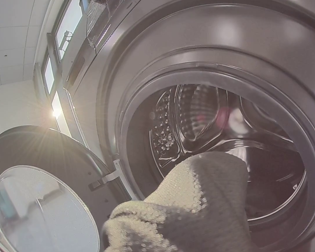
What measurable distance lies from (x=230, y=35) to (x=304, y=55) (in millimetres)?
68

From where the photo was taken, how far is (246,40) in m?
0.106

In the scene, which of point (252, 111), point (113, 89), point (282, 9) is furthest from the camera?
point (252, 111)

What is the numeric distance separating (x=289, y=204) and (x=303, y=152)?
14.8 centimetres

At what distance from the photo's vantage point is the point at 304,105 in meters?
0.089

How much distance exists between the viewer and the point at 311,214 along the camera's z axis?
9.8 centimetres

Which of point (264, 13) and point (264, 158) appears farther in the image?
point (264, 158)

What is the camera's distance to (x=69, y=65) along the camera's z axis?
33.0 centimetres

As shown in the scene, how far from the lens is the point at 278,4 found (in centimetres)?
7.2

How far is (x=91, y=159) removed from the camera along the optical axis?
315 millimetres

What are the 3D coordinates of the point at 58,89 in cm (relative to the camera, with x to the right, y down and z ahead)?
(-183.9, -61.5, 255.8)

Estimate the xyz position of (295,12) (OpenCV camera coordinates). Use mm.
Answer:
(102, -89, 67)

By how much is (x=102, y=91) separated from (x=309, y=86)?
0.298 m

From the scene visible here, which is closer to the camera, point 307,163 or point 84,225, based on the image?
point 307,163

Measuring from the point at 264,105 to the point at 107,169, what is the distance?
322 millimetres

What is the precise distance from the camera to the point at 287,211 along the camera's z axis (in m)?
0.165

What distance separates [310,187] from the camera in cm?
9.7
